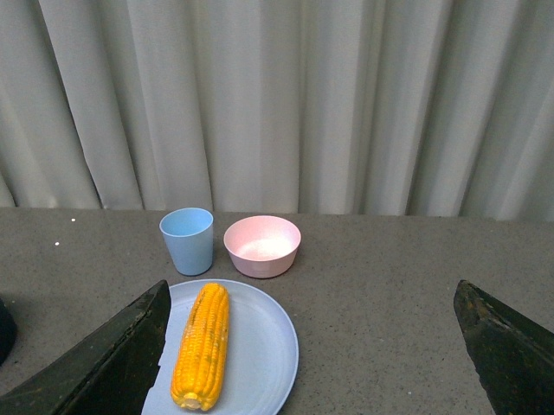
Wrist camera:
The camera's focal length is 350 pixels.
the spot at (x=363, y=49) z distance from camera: 0.54 m.
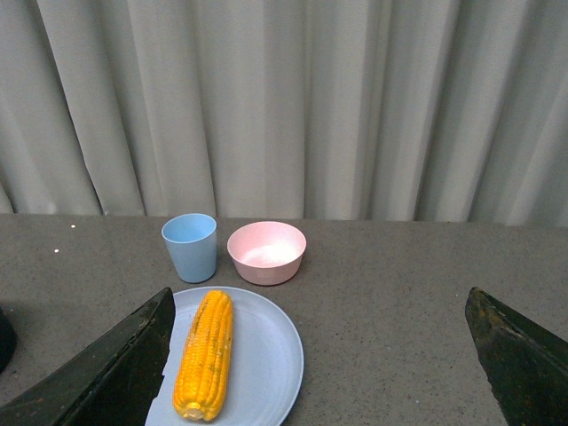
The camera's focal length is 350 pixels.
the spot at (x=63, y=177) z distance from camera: 0.66 m.
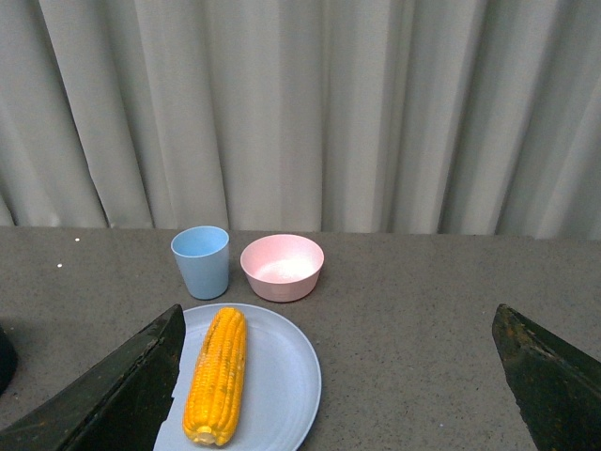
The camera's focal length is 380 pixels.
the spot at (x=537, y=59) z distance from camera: 0.53 m.
